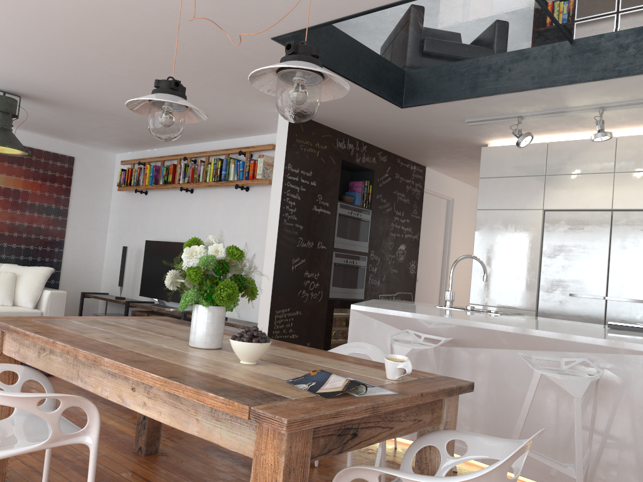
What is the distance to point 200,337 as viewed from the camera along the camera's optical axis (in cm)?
215

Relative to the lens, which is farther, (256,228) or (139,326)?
(256,228)

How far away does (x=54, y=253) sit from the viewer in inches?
292

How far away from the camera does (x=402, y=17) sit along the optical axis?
3.69 metres

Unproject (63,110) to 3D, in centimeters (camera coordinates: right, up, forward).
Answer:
(-269, 137, 581)

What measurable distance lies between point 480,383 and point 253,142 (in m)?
3.83

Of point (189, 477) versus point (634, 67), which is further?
point (634, 67)

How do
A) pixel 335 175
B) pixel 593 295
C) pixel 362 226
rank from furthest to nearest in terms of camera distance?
pixel 362 226
pixel 335 175
pixel 593 295

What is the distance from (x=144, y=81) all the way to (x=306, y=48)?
9.95ft

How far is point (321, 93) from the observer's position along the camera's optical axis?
2161 mm

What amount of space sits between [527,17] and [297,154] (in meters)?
2.31

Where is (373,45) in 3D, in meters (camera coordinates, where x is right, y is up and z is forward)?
(0.39, 1.47, 4.18)

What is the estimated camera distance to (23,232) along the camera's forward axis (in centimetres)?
713

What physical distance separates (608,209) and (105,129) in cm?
540

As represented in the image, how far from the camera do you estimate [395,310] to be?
12.0 feet

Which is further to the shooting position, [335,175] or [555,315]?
[335,175]

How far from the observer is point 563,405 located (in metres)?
2.96

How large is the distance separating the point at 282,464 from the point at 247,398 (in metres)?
0.19

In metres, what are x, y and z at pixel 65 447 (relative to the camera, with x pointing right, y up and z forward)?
(-1.38, -1.12, 3.01)

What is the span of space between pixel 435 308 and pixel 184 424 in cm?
263

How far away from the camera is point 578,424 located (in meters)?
2.53

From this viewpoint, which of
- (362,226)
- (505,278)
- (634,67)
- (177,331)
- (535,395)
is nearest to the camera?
(177,331)

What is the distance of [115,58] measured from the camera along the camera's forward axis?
13.5 feet
